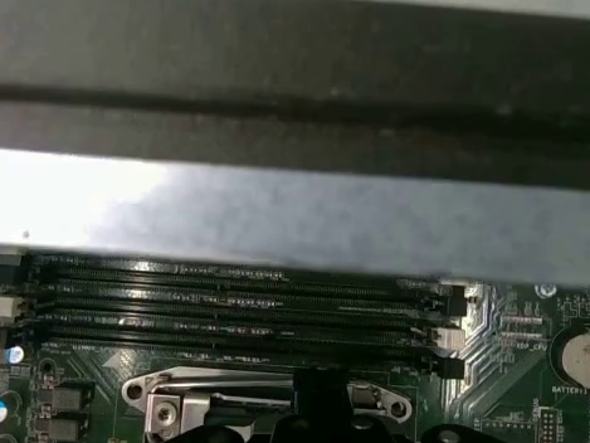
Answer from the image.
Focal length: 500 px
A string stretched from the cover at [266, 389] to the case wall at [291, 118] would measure 0.158 m.
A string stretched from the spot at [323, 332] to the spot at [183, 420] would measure 0.057 m.
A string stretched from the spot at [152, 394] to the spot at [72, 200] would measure 0.158 m.
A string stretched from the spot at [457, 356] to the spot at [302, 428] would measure 0.077 m.
